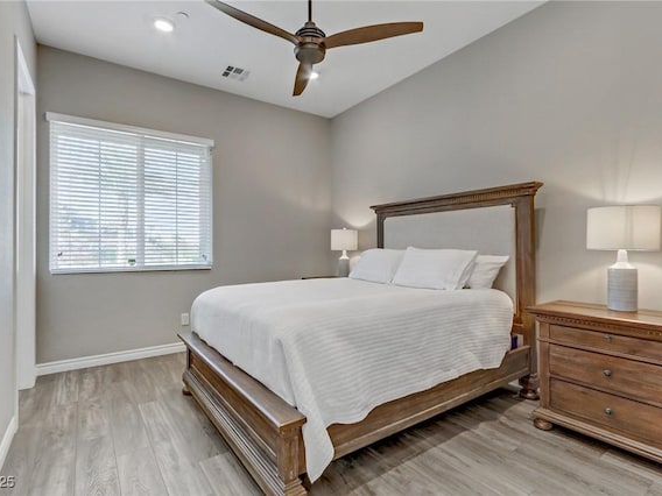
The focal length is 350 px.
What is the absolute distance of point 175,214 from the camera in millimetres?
3842

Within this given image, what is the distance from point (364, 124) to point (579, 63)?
7.88 feet

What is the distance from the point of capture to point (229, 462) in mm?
1846

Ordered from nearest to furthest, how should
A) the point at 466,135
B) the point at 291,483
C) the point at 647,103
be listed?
the point at 291,483
the point at 647,103
the point at 466,135

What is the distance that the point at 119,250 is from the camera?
3.51 metres

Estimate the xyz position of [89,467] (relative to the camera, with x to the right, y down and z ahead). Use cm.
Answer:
(-127, 115, 179)

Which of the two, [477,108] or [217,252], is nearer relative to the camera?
[477,108]

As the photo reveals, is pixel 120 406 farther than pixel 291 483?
Yes

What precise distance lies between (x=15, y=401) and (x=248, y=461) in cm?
164

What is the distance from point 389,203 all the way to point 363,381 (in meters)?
2.74

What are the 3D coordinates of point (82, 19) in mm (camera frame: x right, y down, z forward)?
(-2027, -1864, 2791)

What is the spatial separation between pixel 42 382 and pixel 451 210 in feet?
12.8

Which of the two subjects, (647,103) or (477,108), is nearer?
(647,103)

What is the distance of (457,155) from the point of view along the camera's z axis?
11.2 ft

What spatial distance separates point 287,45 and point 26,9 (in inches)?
79.8

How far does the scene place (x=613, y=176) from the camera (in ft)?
7.98

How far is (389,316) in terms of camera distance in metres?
1.96

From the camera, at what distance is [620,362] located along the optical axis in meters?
1.95

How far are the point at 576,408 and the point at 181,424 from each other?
2438 mm

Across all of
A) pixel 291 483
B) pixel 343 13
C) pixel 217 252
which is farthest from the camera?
pixel 217 252

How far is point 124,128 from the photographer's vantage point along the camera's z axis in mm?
3480

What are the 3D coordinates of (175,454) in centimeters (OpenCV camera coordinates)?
(-86, 115, 191)

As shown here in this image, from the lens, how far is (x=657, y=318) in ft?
6.39
